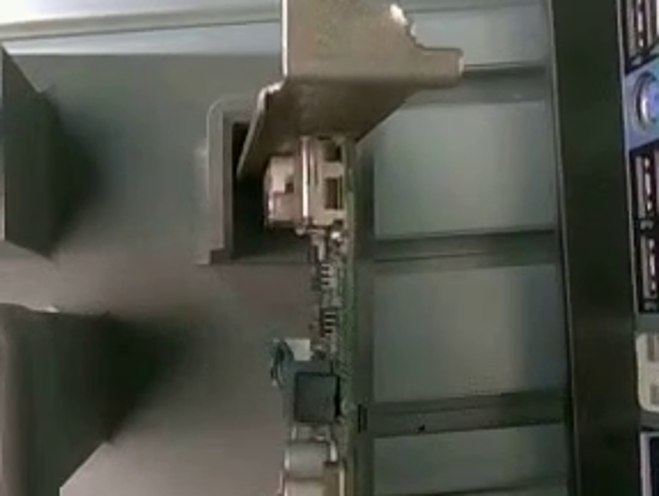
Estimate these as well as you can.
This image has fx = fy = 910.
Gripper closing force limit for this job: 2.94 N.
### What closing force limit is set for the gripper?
2.94 N

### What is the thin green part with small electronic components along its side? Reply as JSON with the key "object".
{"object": "circuit board"}

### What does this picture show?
A close-up, edge-on view of an electronic card with a metal bracket, above a grey surface with dark slotted fixtures and a row of ports at the right edge.

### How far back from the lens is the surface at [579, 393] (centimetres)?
21.2

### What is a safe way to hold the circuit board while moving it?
By its edges or bracket

